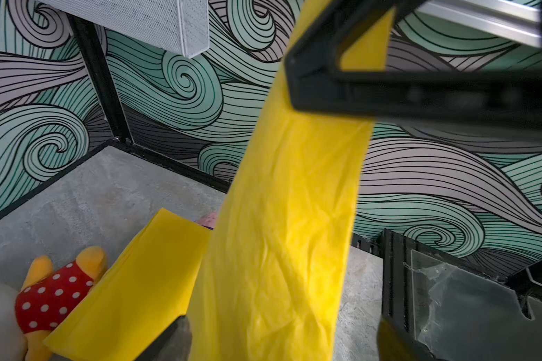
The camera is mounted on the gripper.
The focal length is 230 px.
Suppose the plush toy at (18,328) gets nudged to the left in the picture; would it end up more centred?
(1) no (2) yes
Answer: (1)
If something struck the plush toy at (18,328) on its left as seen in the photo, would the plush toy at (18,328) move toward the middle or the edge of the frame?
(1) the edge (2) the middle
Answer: (2)
